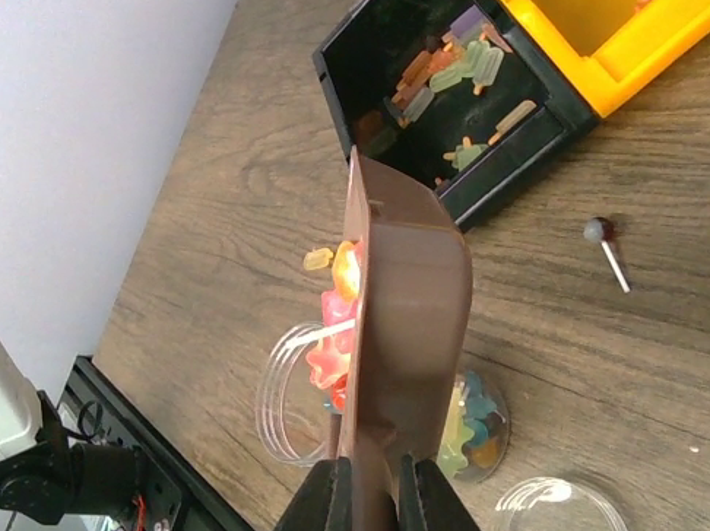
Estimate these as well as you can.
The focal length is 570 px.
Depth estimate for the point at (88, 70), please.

Roughly 75.0 cm.

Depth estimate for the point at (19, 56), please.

Roughly 70.1 cm.

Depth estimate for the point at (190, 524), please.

Roughly 46.9 cm.

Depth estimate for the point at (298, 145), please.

Roughly 55.2 cm.

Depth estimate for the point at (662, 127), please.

Roughly 29.4 cm.

